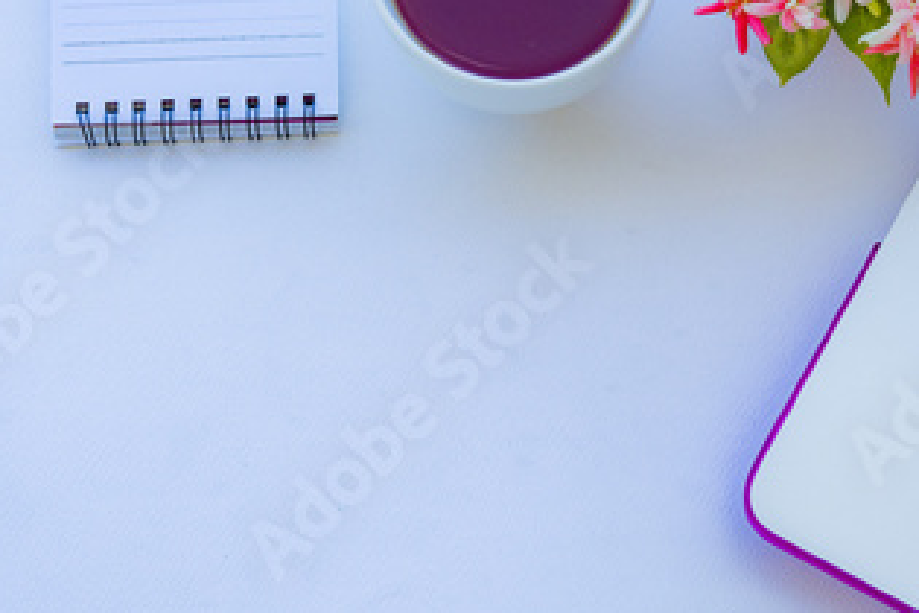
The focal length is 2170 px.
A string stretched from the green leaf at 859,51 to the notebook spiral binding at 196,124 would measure twenty centimetres.
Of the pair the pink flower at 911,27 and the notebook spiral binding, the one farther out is the notebook spiral binding.
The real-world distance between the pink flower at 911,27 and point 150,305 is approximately twenty-five centimetres.
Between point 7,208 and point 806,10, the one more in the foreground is point 806,10.
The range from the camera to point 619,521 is sixty-seven centimetres.
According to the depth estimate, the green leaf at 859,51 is sixty-two centimetres from the camera.
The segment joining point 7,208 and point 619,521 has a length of twenty-one centimetres.
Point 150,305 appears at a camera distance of sixty-eight centimetres.
